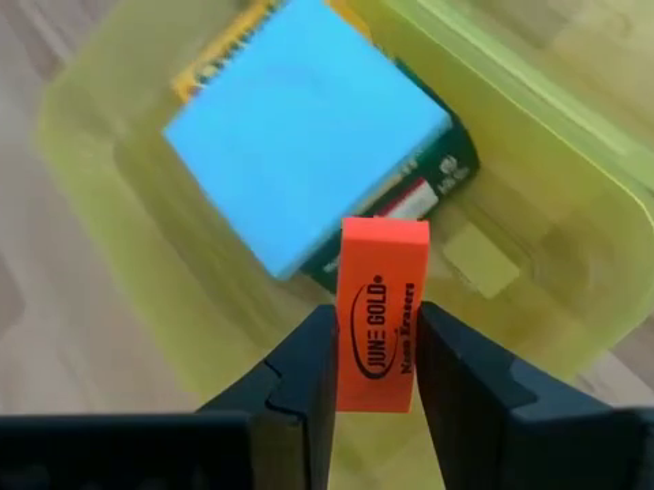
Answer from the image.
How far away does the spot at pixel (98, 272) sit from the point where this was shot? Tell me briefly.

That's 8.6 inches.

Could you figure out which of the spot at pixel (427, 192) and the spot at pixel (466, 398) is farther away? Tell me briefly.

The spot at pixel (427, 192), by depth.

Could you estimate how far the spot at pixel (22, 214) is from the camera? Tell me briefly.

The depth is 9.6 inches.

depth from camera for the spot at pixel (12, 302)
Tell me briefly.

9.3 inches or so.

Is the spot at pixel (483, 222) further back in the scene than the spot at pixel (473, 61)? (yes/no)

yes

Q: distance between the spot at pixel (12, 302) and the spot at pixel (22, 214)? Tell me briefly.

They're about 1.9 inches apart.

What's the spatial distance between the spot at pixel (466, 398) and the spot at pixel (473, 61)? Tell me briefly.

Around 4.2 inches, point to point.

